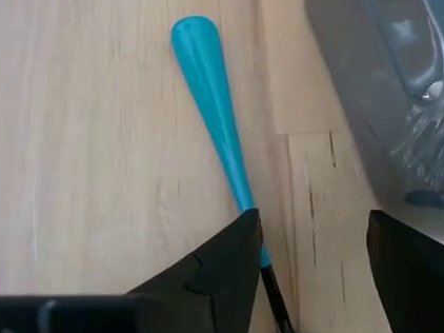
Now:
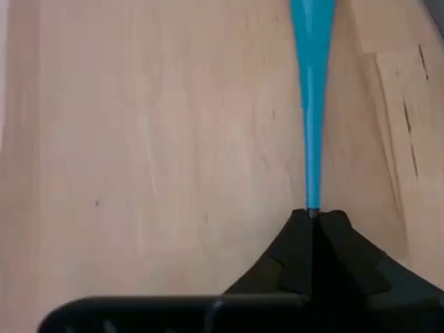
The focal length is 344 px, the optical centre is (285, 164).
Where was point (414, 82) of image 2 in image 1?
[321, 168]
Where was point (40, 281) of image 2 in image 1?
out of view
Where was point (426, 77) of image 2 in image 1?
[333, 164]
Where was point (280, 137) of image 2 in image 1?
[183, 214]
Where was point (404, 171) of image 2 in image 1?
[304, 258]
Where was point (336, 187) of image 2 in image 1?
hidden
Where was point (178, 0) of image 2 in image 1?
[90, 53]
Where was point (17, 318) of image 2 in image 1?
out of view
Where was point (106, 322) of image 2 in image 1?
on the gripper
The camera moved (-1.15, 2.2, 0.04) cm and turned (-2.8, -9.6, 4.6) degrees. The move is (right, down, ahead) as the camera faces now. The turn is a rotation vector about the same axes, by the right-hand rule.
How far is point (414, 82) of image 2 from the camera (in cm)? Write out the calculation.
Same point in image 1: (321, 168)
Lens distortion: small
Corrected for the turn = (321, 168) rotated by (2.8, 9.6, -4.6) degrees = (380, 146)
Parallax in y = 146 − 82 = 64 px
Pixels from centre = 146 − 164 = -18 px
Depth = (focal length × move down − pixels from centre × move ahead) / parallax = (344 × 2.2 − (-18) × 0.04) / 64 = (756.8 − (-0.72)) / 64 = 757.52 / 64 = 11.8 cm
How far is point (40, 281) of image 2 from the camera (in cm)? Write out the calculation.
Same point in image 1: out of view, so can't triangulate
Depth ≈ 11.4 cm
